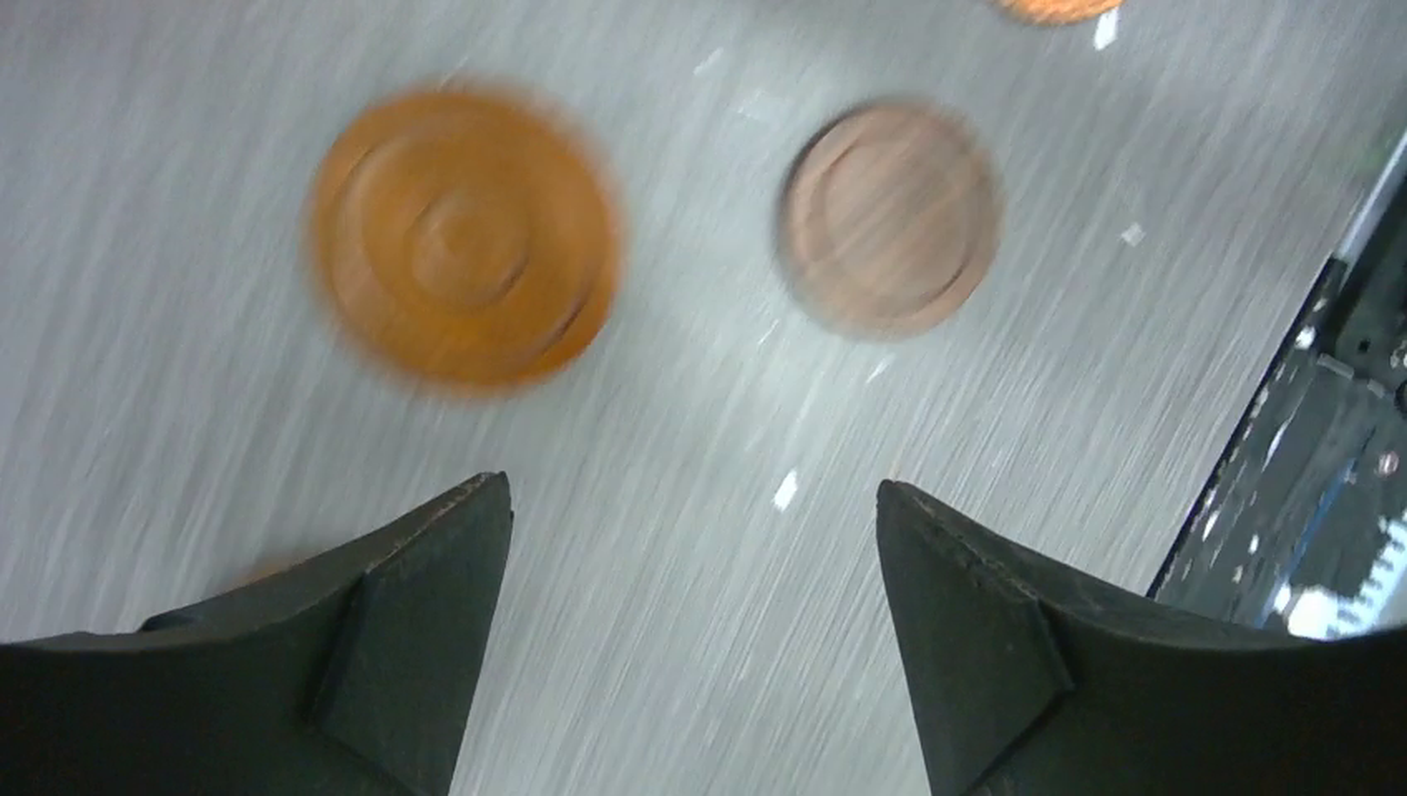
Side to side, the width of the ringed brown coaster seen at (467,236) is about four inches.
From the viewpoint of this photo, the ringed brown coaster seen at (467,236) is ten inches away.
